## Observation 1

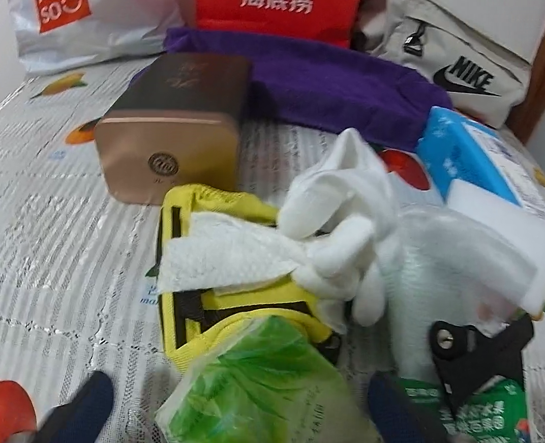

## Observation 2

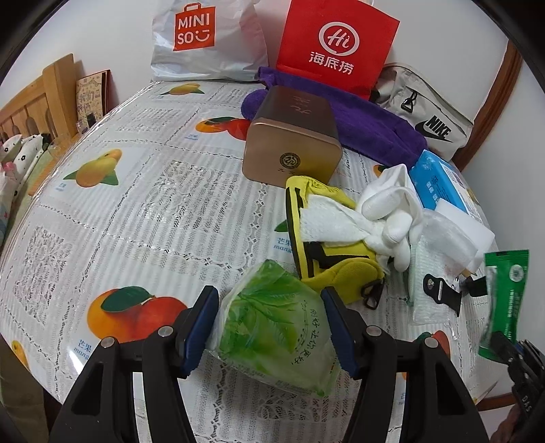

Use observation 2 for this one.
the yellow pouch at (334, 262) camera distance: 0.143 meters
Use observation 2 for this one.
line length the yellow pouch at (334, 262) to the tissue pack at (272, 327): 0.077 meters
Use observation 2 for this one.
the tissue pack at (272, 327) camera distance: 0.083 meters
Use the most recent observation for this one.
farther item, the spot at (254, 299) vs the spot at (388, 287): the spot at (388, 287)
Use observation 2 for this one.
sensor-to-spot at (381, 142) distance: 0.247 meters
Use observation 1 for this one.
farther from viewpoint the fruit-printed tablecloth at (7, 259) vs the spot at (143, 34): the spot at (143, 34)
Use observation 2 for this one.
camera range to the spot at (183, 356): 0.062 meters
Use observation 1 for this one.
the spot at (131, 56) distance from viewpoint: 0.374 meters
